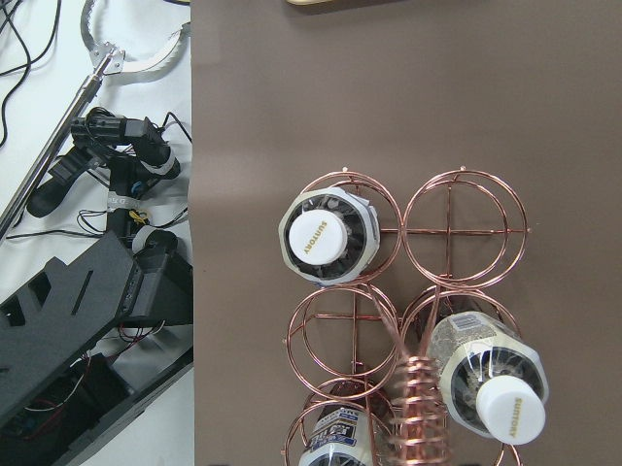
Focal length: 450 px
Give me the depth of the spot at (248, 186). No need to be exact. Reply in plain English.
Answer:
Close to 473 mm.
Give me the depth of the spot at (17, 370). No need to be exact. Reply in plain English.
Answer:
Close to 450 mm.
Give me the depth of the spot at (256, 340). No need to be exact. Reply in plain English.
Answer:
Close to 471 mm.
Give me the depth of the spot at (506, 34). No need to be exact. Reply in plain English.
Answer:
Close to 429 mm.
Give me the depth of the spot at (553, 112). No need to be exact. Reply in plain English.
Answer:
Close to 421 mm.
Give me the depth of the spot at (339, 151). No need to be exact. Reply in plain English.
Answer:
Close to 457 mm.
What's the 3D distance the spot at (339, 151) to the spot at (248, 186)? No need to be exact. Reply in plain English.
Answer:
approx 102 mm
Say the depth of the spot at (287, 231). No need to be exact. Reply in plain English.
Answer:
271 mm from the camera.
